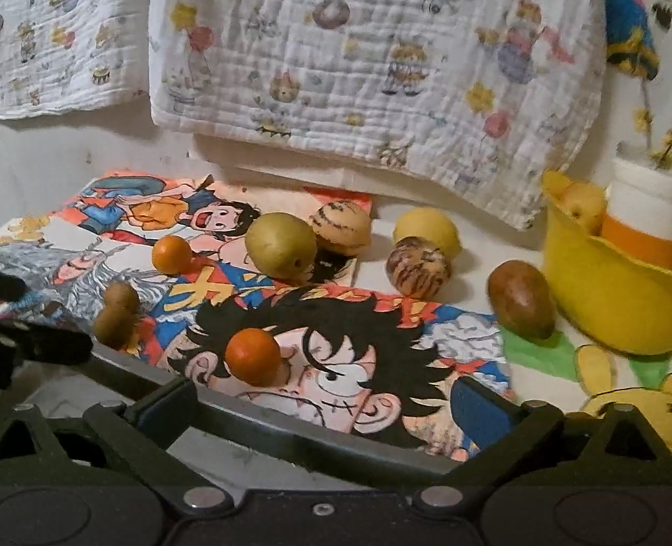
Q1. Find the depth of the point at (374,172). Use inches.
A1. 17 inches.

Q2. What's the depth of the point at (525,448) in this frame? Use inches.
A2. 3 inches.

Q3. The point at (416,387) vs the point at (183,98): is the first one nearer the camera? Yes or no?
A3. Yes.

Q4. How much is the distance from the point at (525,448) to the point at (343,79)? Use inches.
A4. 15 inches.

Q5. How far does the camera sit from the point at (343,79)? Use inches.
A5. 15 inches.

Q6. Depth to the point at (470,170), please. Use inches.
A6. 15 inches.

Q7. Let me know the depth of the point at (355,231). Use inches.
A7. 14 inches.

